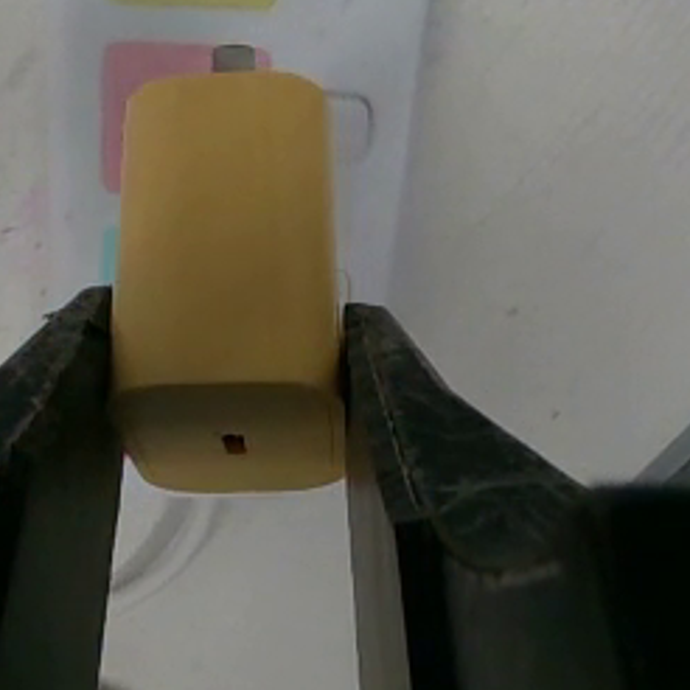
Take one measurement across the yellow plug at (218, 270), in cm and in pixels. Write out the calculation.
True span ≈ 2.5 cm
Edge pixels: (119, 270), (335, 270)
Span in the image = 335 - 119 = 216 px
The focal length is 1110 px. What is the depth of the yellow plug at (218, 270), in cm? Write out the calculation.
Depth = focal length · true span / span in the image = 1110 · 2.5 / 216 = 12.8 cm
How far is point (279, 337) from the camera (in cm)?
12.3
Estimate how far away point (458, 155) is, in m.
0.27
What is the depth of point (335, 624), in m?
0.34
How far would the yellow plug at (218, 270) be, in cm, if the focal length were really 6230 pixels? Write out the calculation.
Depth = focal length · true span / span in the image = 6230 · 2.5 / 216 = 72.1 cm
